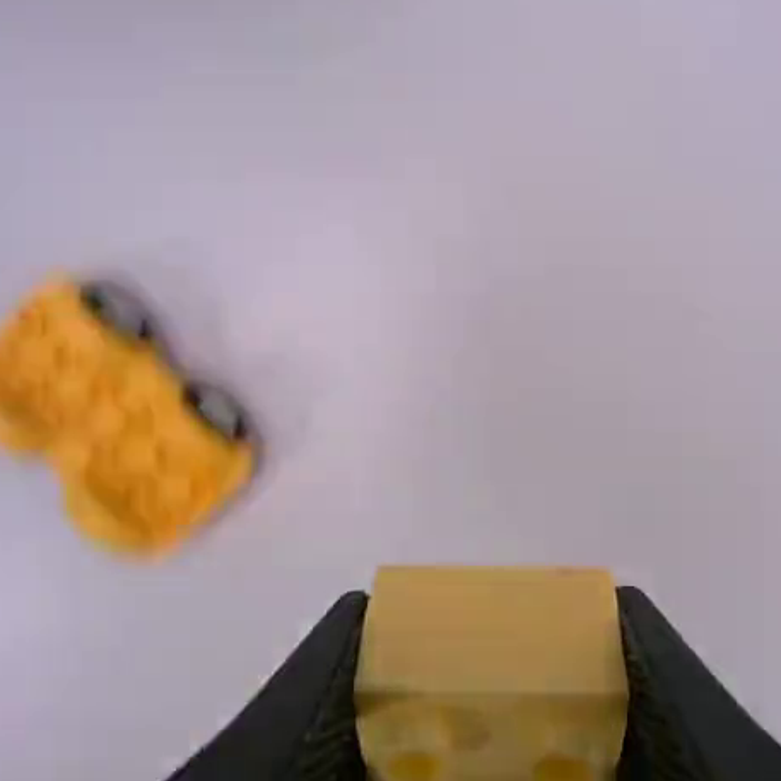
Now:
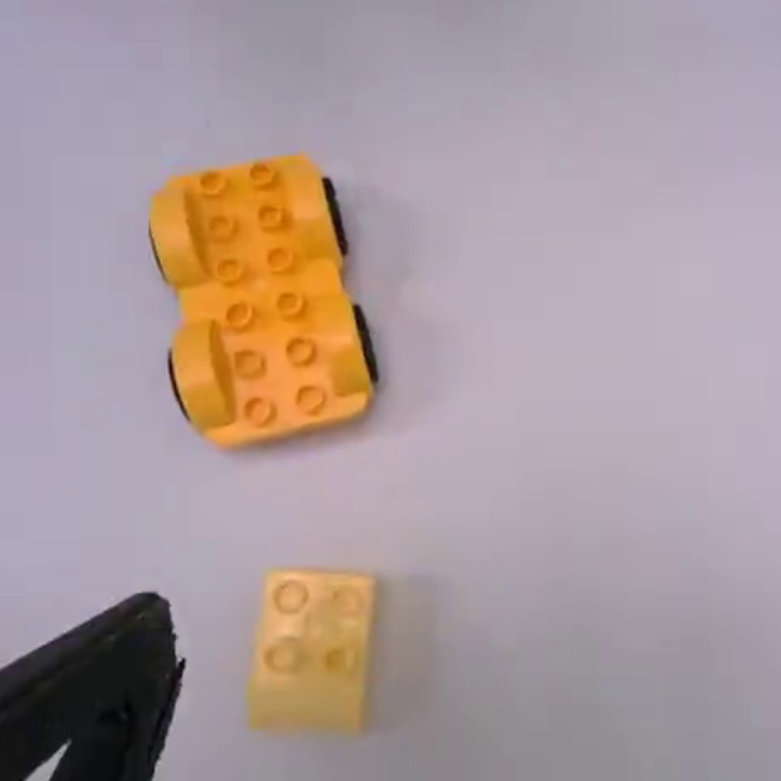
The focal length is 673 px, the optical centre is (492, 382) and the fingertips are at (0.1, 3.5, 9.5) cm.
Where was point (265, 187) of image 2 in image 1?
[42, 332]
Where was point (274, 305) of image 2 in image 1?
[123, 426]
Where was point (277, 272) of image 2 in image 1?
[105, 397]
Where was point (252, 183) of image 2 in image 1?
[30, 336]
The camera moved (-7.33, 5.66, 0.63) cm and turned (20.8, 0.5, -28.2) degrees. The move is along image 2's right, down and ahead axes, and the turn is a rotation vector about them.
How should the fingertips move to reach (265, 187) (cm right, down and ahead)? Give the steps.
Same point in image 1: (42, 332)
Lens distortion: small
Without the rotation = (42, 332) rotated by (-20.8, -0.5, 28.2) degrees = (60, 361)
Shift in x = 60 - 265 = -205 px
Pixels from centre = 60 - 492 = -432 px
Depth = (focal length * move right - pixels from centre * move ahead) / shift = (673 * (-7.33) - (-432) * 0.63) / (-205) = (-4933.09 - (-272.16)) / (-205) = -4660.93 / (-205) = 22.7 cm
Right of the camera = (x - centre x) * depth / focal length = (265 - 492) * 22.7 / 673 = -7.7 cm
Down from the camera = (y - centre y) * depth / focal length = (187 - 382) * 22.7 / 673 = -6.6 cm
From the fingertips = (right, down, depth) - fingertips = (-7.7, -6.6, 22.7) - (0.1, 3.5, 9.5) = (-7.8, -10.1, 13.2) cm
Is that point where the fingertips would close? no
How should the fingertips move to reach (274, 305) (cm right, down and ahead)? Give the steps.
Same point in image 1: (123, 426)
Lens distortion: small
Without the rotation = (123, 426) rotated by (-20.8, -0.5, 28.2) degrees = (64, 479)
Shift in x = 64 - 274 = -210 px
Pixels from centre = 64 - 492 = -428 px
Depth = (focal length * move right - pixels from centre * move ahead) / shift = (673 * (-7.33) - (-428) * 0.63) / (-210) = (-4933.09 - (-269.64)) / (-210) = -4663.45 / (-210) = 22.2 cm
Right of the camera = (x - centre x) * depth / focal length = (274 - 492) * 22.2 / 673 = -7.2 cm
Down from the camera = (y - centre y) * depth / focal length = (305 - 382) * 22.2 / 673 = -2.5 cm
From the fingertips = (right, down, depth) - fingertips = (-7.2, -2.5, 22.2) - (0.1, 3.5, 9.5) = (-7.3, -6.0, 12.7) cm
Is that point where the fingertips would close? no
